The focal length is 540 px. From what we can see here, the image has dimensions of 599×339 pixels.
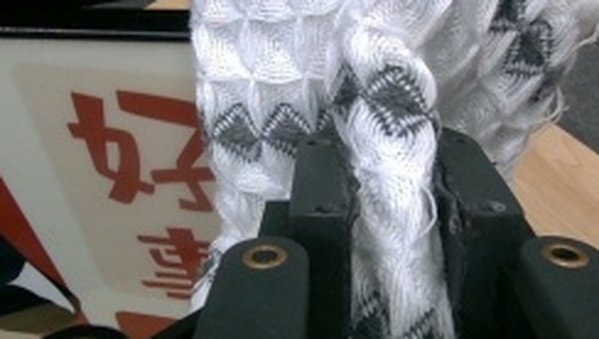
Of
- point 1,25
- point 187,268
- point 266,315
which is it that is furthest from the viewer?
point 187,268

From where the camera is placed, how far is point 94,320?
9.06 inches

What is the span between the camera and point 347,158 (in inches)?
3.49

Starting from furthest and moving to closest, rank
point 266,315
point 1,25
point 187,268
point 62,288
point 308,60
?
1. point 62,288
2. point 187,268
3. point 1,25
4. point 308,60
5. point 266,315

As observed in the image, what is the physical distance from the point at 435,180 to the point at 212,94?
0.152ft

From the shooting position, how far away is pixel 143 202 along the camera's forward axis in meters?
0.17

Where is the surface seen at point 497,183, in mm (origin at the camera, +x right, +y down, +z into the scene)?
(30, 2, 80)

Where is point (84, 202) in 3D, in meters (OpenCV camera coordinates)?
(-0.068, 0.010, 0.177)

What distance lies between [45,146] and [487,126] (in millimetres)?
126

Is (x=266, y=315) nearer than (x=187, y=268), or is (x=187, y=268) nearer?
(x=266, y=315)

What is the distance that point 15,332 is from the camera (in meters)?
0.26

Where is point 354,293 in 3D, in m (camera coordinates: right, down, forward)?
(0.009, 0.019, 0.084)

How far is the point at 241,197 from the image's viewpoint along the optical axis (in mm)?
115

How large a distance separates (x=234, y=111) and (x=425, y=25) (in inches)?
1.61

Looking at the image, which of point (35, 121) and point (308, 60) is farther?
point (35, 121)

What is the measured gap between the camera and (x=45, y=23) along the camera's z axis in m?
0.14

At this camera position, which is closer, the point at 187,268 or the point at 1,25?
the point at 1,25

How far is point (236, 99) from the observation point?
0.10 meters

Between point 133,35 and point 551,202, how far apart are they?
0.35 meters

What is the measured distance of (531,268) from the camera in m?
0.07

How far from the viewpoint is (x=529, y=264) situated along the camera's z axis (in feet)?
0.22
